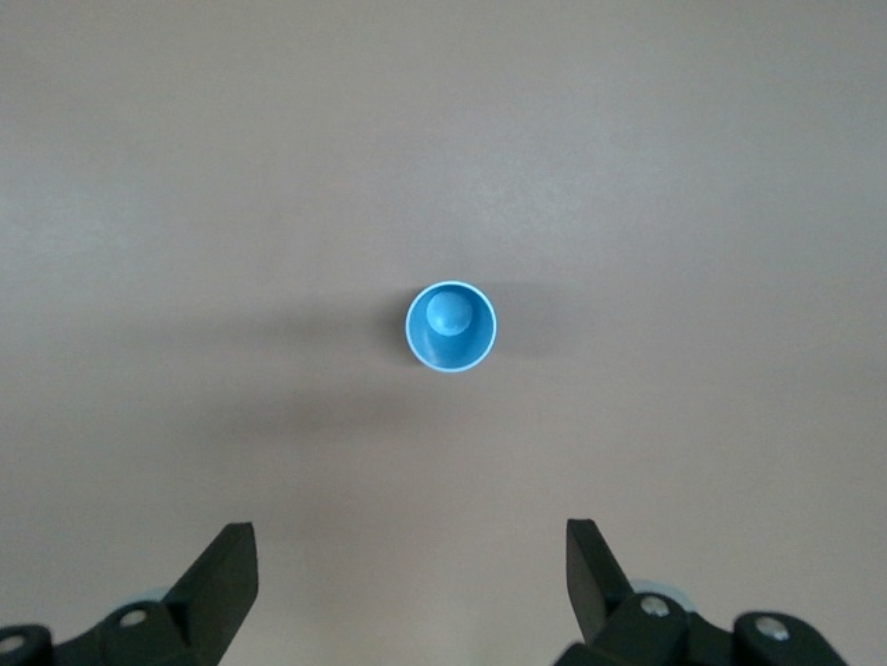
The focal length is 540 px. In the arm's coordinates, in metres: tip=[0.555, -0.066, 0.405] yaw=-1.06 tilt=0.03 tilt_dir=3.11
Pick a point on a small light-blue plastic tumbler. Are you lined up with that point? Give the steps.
Small light-blue plastic tumbler: pixel (451, 318)
Where the gripper would land: (439, 337)
Gap right in the picture ≈ 0.013 m
Gap up in the picture ≈ 0.019 m
Picture right, in the arm's axes = (cos(yaw), sin(yaw)) = (cos(-1.06), sin(-1.06)) = (0.489, -0.872)
Picture up, in the arm's axes = (-sin(yaw), cos(yaw)) = (0.872, 0.489)
Move = gap right · picture right + gap up · picture up = 0.013 · (0.489, -0.872) + 0.019 · (0.872, 0.489) = (0.023, -0.002) m
Goal = tip + move = (0.555, -0.066) + (0.023, -0.002) = (0.578, -0.068) m
Distance to move = √(0.023² + (-0.002)²) = 0.023 m
Lined up (within 0.02 m)? 0.023 ≥ 0.02, so no
